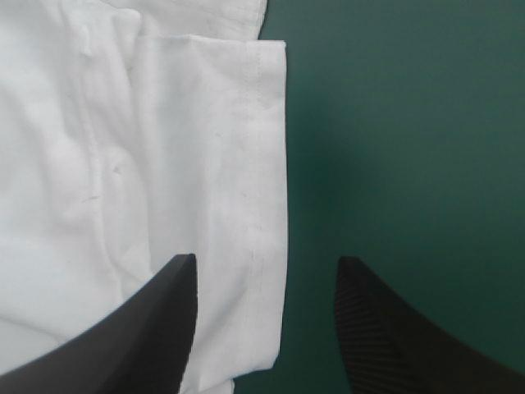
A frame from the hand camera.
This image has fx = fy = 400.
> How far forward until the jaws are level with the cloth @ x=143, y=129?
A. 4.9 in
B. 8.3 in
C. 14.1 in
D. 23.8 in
A.
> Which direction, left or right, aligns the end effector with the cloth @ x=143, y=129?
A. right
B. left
B.
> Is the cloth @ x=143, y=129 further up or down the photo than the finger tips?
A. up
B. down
A.
